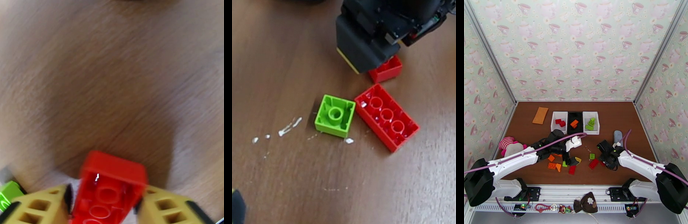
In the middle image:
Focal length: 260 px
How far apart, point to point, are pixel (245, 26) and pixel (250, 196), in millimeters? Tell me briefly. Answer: The distance separating pixel (245, 26) and pixel (250, 196) is roughly 223 mm.
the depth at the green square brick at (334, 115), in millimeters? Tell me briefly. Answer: From the lens, the green square brick at (334, 115) is about 259 mm away.
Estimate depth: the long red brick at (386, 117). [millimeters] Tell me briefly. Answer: In this image, the depth of the long red brick at (386, 117) is roughly 256 mm.
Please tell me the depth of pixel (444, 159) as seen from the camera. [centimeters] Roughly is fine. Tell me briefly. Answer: The distance between the lens and pixel (444, 159) is 25 cm.
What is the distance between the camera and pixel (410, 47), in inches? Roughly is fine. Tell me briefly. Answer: Relative to the camera, pixel (410, 47) sits at a depth of 12 in.
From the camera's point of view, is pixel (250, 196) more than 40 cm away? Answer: no
